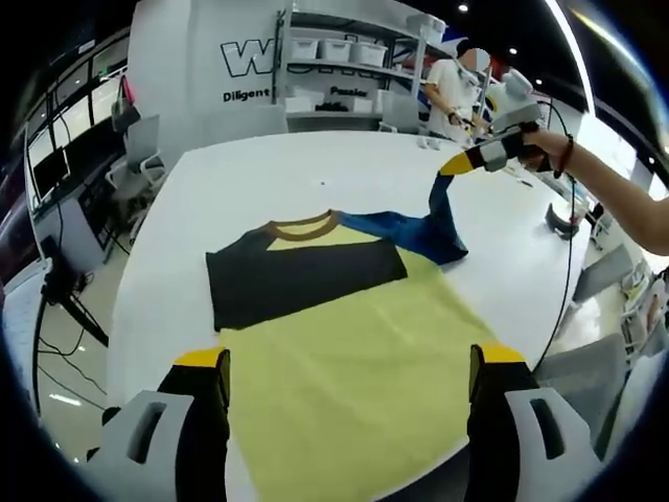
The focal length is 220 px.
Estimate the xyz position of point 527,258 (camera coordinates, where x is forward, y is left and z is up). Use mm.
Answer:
(406, -469, -19)

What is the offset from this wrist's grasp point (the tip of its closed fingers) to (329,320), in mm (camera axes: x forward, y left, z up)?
(147, 10, -37)

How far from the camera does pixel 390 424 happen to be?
17.9 cm

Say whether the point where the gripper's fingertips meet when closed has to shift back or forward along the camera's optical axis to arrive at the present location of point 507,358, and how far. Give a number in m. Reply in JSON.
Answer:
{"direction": "back", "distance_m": 0.051}

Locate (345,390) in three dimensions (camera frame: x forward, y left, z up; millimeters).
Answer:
(207, -6, -151)

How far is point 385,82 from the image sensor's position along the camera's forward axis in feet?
7.783

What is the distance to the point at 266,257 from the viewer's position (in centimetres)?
33.7

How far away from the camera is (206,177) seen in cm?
56.1

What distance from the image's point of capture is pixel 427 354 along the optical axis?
0.243 meters

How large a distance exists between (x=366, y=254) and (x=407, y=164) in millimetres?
527

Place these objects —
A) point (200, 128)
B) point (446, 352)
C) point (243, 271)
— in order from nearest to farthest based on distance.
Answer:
point (446, 352) < point (243, 271) < point (200, 128)

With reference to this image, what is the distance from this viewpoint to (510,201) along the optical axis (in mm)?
664

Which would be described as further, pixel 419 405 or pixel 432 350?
pixel 432 350

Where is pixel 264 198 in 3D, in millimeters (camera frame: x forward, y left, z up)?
(478, 170, 121)

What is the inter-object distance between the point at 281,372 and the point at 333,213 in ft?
1.013

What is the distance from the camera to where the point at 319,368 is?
0.735ft

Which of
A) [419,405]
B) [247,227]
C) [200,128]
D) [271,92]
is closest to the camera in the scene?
[419,405]

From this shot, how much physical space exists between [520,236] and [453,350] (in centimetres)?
46.6

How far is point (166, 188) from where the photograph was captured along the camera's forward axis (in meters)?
0.508

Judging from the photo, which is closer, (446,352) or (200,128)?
(446,352)

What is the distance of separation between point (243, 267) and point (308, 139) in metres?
0.752

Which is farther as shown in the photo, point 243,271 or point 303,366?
point 243,271

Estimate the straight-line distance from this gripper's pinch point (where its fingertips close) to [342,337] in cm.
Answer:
14.2

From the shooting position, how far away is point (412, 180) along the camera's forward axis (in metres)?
0.627

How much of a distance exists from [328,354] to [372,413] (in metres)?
0.088

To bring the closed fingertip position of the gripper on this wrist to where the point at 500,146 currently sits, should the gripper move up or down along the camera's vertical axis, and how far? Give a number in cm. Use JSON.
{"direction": "up", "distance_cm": 17.6}

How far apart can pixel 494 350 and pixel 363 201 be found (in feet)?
1.465
